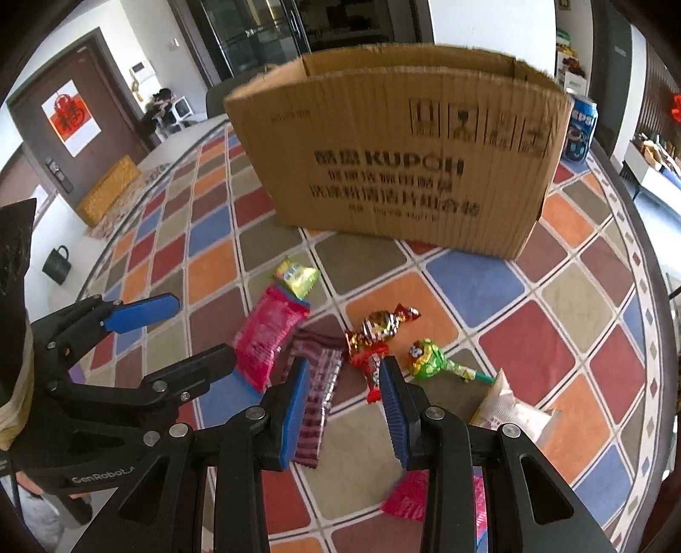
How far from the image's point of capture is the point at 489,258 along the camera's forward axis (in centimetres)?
20.1

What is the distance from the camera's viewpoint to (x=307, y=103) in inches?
5.13

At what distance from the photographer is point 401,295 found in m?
0.20

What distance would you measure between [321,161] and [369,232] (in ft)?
0.27

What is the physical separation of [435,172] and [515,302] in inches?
4.66

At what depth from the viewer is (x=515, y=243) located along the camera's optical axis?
171 mm

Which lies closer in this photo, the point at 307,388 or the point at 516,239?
the point at 307,388

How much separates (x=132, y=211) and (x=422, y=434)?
703 millimetres

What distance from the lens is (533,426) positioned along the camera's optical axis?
0.11 meters

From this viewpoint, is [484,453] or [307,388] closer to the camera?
[484,453]

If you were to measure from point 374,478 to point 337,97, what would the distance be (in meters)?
0.24

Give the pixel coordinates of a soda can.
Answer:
(581, 128)

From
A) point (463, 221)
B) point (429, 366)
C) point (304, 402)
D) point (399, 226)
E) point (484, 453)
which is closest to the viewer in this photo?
point (484, 453)

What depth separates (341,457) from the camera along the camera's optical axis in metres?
0.15

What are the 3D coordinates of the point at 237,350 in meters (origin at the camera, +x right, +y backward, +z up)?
(-0.085, -0.193, -0.045)

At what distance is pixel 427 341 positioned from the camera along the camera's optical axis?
15.8cm

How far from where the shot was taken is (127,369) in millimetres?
225

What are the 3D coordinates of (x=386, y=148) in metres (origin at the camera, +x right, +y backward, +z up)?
(0.026, -0.146, 0.091)
